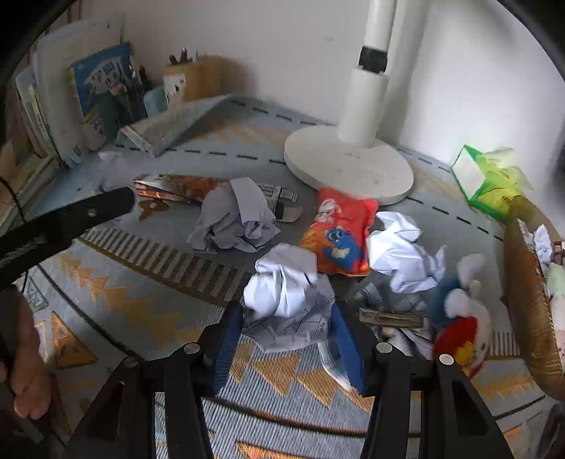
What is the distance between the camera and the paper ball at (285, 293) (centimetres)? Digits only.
10.0
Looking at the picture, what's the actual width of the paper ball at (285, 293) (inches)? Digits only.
1.9
